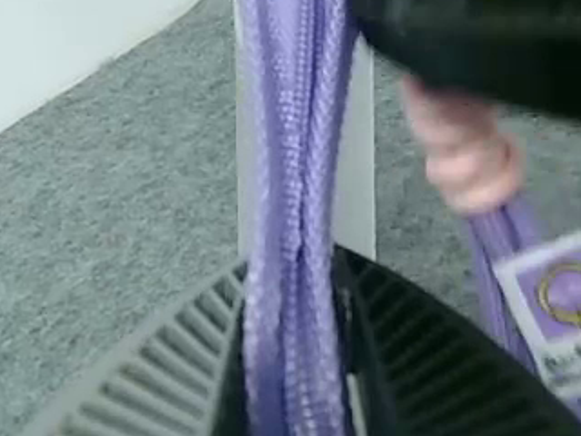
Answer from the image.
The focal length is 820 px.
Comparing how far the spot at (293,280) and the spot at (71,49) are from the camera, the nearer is the spot at (293,280).
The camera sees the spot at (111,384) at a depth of 101 mm.
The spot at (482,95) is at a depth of 101 mm.
